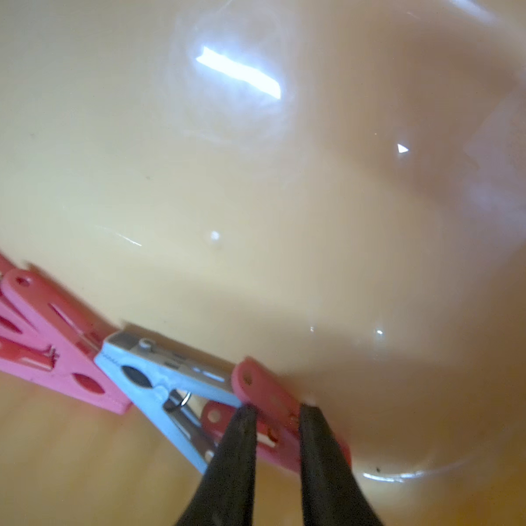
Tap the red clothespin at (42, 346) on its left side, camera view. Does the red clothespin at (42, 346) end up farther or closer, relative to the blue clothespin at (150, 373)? closer
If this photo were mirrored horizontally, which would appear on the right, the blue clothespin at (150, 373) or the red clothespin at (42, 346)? the red clothespin
